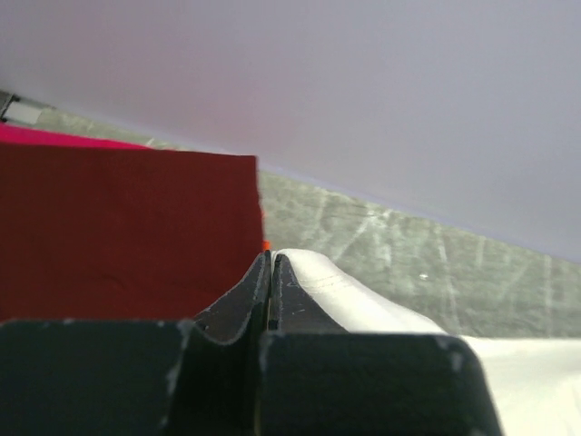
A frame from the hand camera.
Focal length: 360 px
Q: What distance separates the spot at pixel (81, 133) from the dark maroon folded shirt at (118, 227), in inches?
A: Approximately 6.5 inches
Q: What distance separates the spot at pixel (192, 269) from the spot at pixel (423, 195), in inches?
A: Approximately 13.2 inches
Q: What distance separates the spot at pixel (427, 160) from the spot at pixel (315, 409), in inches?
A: Approximately 16.9 inches
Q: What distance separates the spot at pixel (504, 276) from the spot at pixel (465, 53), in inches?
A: Approximately 15.7 inches
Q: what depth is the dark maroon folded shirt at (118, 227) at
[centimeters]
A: Approximately 29.5 centimeters
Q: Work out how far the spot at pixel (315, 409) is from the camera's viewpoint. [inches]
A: Approximately 1.2 inches
